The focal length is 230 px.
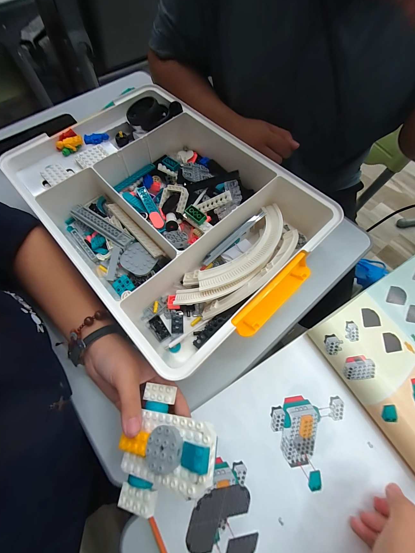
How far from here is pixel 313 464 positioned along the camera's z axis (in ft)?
0.867

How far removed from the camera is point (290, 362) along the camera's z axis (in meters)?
0.297

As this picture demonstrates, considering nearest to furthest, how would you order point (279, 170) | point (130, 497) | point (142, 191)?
point (130, 497) < point (279, 170) < point (142, 191)

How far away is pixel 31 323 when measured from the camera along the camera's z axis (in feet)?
0.791

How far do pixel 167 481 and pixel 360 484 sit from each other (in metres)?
0.212

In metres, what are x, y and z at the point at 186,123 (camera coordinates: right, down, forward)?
(-0.036, -0.261, 0.375)

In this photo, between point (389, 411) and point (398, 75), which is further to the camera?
point (398, 75)

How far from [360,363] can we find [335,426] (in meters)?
0.076

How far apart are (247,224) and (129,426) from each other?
0.933ft

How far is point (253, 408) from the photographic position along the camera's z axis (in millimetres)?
282

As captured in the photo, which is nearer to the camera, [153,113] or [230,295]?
[230,295]

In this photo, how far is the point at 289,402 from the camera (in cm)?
28.3

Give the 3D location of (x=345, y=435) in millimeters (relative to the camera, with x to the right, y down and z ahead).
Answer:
(154, 177, 273)

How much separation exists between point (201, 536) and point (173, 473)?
4.65 inches

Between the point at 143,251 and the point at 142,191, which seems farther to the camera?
the point at 142,191

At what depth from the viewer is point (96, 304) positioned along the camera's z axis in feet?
0.911

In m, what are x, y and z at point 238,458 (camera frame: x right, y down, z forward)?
(0.034, 0.199, 0.265)

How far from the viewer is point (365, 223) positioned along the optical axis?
1.222m

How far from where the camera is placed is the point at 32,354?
0.230 m

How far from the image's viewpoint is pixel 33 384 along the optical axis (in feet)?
0.717

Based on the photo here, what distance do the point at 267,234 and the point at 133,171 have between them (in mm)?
259

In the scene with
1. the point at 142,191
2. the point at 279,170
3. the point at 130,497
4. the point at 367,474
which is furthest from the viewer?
the point at 142,191

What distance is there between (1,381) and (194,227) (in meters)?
0.274
